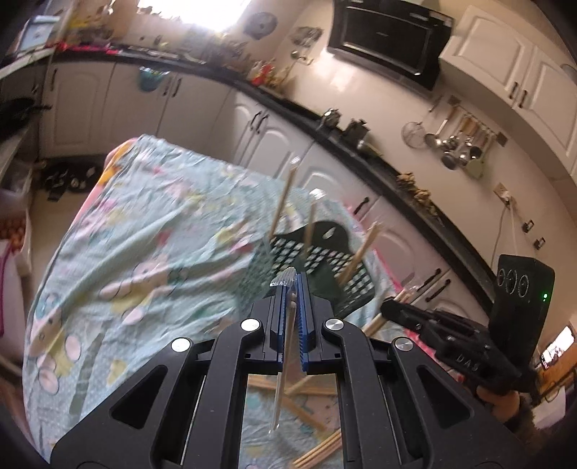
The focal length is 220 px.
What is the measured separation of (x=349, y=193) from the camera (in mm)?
867

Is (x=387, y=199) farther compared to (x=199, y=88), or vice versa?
(x=199, y=88)

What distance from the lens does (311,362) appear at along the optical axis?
6.7 cm

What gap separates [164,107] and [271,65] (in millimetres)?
939

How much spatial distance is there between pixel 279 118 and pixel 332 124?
0.36 metres

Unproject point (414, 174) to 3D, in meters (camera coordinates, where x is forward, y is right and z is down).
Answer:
(1.141, 0.749, -0.330)

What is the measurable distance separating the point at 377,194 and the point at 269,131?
664mm

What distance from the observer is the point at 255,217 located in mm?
487

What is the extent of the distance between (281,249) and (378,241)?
628 mm

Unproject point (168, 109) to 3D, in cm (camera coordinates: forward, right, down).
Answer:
(108.8, -73.9, -74.7)

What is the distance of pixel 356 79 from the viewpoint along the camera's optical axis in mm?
1260

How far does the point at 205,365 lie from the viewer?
63mm

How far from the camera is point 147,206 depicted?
34.4cm

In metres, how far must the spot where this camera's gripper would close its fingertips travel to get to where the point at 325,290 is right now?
0.19

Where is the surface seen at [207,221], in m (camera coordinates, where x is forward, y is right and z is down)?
(0.401, -0.152, -0.016)

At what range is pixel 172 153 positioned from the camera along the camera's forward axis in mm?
499

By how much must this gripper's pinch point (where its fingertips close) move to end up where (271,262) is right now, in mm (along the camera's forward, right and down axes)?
(110, -18, 0)

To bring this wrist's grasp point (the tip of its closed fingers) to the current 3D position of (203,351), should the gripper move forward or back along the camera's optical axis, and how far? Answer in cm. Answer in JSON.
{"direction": "back", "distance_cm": 6.2}

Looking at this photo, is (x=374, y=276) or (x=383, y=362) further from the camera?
(x=374, y=276)

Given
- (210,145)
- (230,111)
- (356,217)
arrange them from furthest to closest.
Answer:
(210,145) → (230,111) → (356,217)

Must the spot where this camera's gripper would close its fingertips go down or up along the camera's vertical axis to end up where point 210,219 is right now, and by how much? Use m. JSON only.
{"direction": "up", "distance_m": 0.055}

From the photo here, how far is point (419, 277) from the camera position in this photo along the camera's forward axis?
0.71 meters

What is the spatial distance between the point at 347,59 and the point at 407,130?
752 mm

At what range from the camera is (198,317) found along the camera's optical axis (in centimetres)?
25.6

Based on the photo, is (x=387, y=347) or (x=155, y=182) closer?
(x=387, y=347)

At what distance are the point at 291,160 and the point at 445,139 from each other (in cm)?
91.6

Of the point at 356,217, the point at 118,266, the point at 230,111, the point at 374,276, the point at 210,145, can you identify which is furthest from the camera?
the point at 210,145
